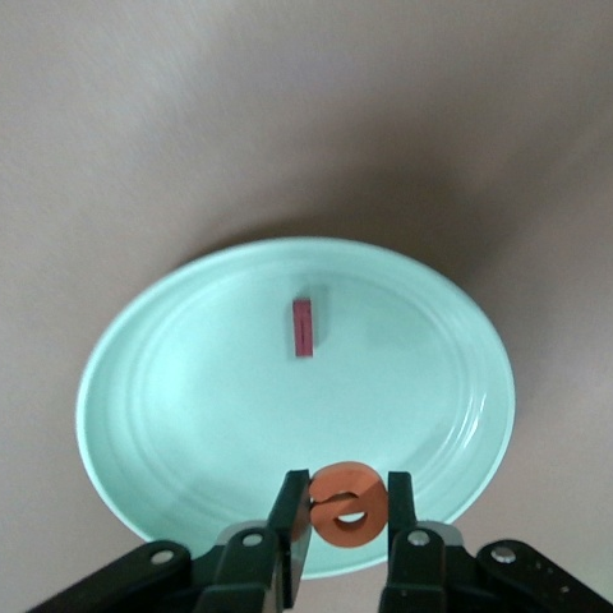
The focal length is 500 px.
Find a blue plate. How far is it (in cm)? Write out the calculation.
Pixel: (199, 409)
Edge pixels: (76, 418), (507, 361)
Apparent span = √((507 - 76)² + (418 - 361)²) = 435 px
True span ≈ 18.7 cm
Depth = focal length × true span / apparent span = 500 × 18.7 / 435 = 21.5 cm
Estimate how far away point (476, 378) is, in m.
0.240
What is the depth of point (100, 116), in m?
0.179
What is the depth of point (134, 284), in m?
0.210
